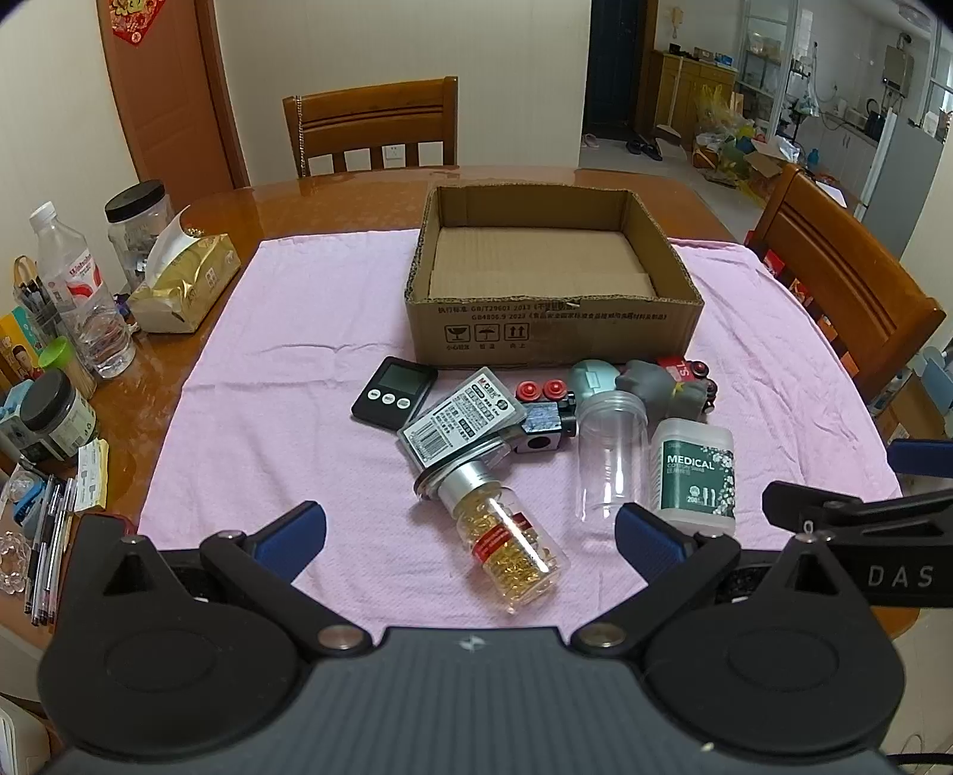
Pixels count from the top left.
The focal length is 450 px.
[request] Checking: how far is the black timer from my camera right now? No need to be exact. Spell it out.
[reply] thirty-eight centimetres
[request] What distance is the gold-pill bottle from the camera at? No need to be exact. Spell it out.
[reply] twenty-five centimetres
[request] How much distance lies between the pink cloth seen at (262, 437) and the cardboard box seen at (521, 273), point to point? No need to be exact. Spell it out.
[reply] thirty-two centimetres
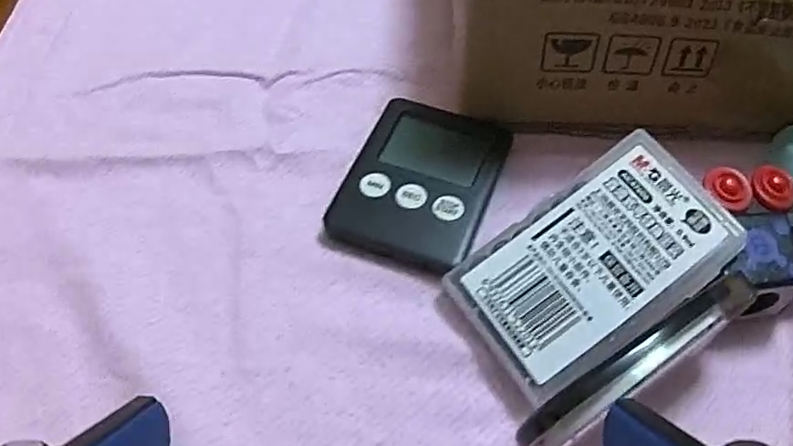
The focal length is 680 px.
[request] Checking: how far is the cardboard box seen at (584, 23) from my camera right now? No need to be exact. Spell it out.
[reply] twenty-three centimetres
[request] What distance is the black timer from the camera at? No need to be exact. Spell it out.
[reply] twenty-four centimetres
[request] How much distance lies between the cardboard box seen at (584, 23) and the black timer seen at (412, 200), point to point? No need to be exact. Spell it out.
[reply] nine centimetres
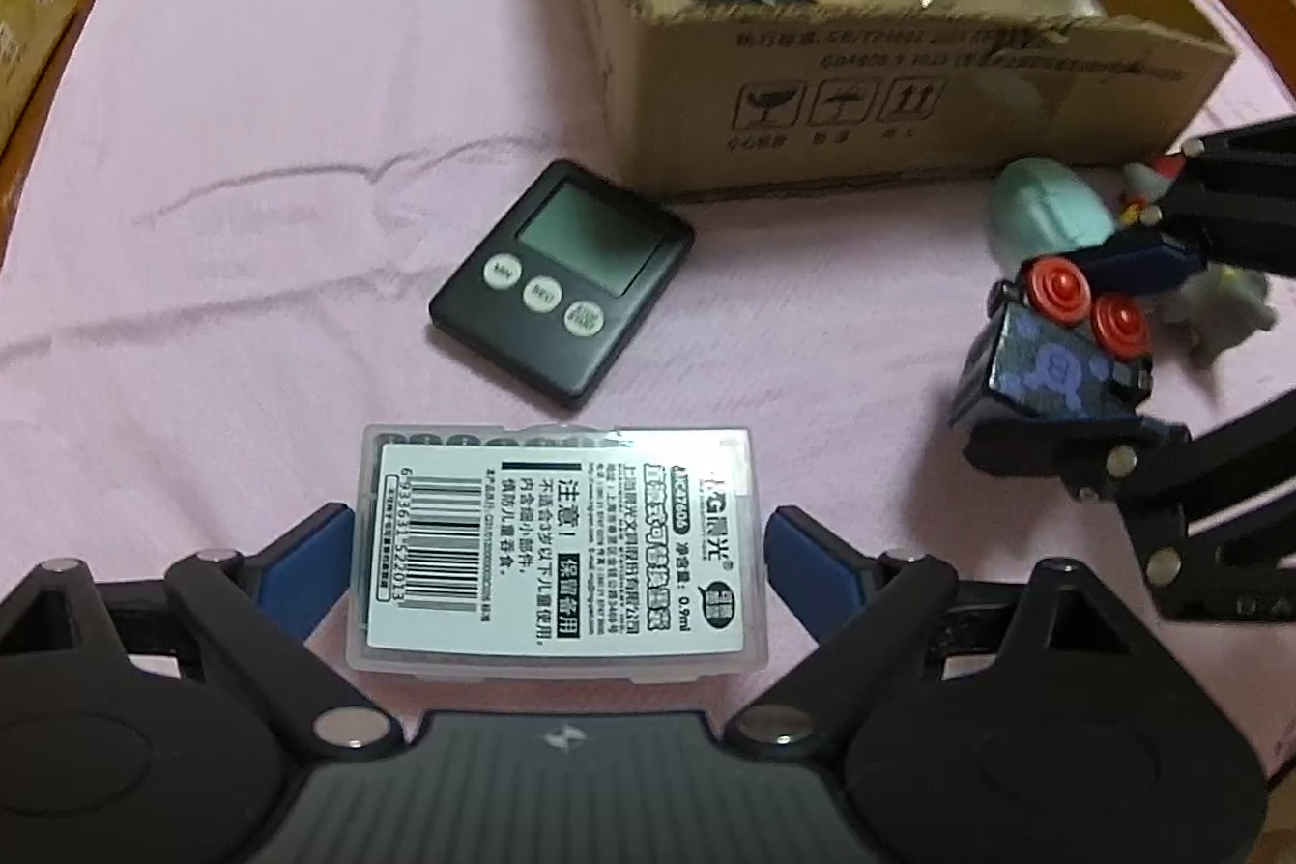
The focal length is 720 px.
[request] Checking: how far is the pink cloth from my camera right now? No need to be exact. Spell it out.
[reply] twenty-five centimetres
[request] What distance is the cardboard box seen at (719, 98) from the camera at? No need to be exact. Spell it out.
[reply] nineteen centimetres
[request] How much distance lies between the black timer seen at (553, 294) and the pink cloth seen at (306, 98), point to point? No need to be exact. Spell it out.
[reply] thirteen centimetres
